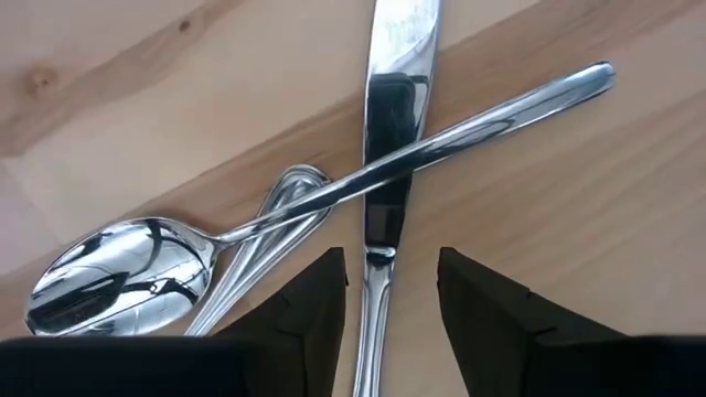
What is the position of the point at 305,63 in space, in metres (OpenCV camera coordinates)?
(-0.017, -0.046, 0.117)

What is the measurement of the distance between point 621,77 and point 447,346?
11.2cm

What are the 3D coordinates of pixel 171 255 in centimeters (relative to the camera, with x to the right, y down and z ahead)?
(-6.1, 1.7, 11.7)

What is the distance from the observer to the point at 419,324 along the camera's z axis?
0.138 metres

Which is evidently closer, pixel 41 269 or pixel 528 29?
pixel 528 29

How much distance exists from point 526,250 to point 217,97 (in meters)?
0.121

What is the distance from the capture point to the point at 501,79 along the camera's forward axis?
116 millimetres

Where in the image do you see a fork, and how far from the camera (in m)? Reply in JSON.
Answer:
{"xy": [248, 263], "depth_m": 0.128}

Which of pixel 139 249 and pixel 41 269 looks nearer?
pixel 139 249

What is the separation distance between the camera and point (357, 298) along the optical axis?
136 millimetres

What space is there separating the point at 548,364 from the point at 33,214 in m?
0.170

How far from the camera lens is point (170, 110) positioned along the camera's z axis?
0.122 meters

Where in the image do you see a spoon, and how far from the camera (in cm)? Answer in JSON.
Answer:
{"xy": [332, 188], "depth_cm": 12.3}

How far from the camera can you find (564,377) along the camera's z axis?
5.0cm

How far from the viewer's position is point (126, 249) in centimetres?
11.4

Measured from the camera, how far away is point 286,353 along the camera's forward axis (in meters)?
0.051

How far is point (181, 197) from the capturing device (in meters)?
0.129

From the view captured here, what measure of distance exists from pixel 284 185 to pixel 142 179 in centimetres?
5.1
